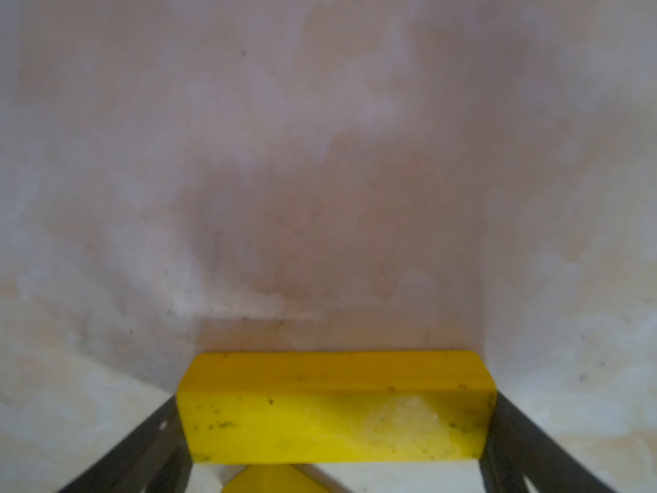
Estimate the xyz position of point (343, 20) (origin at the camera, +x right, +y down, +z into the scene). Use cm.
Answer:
(0.3, -4.7, 6.1)

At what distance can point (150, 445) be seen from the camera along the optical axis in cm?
7.1

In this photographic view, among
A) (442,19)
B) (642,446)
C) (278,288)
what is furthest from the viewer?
(642,446)

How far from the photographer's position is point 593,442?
0.347 ft

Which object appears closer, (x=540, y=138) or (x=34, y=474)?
(x=540, y=138)

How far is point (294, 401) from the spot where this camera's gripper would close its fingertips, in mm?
22

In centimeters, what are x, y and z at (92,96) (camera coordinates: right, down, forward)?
(-5.6, -3.3, 6.7)

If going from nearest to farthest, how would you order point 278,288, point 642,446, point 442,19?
point 442,19 → point 278,288 → point 642,446

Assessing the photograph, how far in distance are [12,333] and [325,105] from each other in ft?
0.383

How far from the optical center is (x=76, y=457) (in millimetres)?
109

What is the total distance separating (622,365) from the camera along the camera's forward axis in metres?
0.093

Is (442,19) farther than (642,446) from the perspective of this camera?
No

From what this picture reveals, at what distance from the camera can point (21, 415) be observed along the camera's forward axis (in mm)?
102

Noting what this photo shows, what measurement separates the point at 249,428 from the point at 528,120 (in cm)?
10.9

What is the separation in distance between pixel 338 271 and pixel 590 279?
0.076m

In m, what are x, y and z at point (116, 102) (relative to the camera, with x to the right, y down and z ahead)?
(-0.050, -0.032, 0.067)

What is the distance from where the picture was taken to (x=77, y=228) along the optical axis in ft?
0.255

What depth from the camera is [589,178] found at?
2.82 inches

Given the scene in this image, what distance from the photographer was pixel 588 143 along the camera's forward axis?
0.069m

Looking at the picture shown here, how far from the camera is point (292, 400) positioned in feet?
0.261

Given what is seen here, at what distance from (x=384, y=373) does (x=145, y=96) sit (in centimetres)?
9.3

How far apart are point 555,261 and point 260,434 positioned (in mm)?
99

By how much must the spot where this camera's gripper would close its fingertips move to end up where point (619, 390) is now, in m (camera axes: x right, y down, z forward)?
(0.101, -0.002, 0.001)

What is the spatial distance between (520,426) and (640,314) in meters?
0.056

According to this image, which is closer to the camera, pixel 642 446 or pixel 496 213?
pixel 496 213

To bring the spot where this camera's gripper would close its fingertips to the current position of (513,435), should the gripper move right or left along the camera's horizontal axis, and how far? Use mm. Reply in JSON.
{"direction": "right", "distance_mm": 46}

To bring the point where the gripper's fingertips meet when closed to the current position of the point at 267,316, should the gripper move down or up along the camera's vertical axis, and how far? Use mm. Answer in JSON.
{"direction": "up", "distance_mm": 29}
